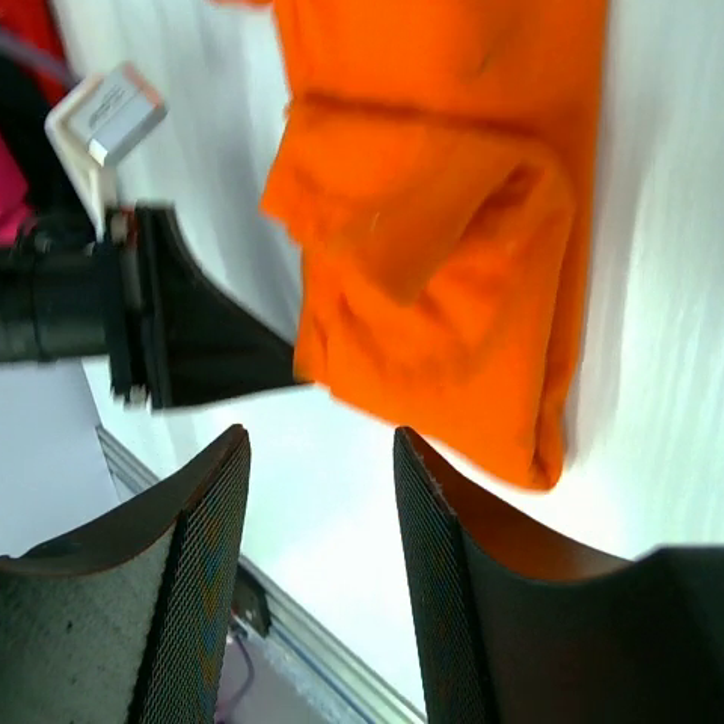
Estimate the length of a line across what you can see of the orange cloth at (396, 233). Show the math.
Physical span ≈ 11.3 cm
Endpoints: (286, 227), (588, 245)
Apparent span = sqrt((588 - 286)^2 + (245 - 227)^2) = 303 px
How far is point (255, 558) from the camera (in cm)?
54.6
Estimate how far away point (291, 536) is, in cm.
46.2
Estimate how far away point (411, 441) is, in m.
0.13
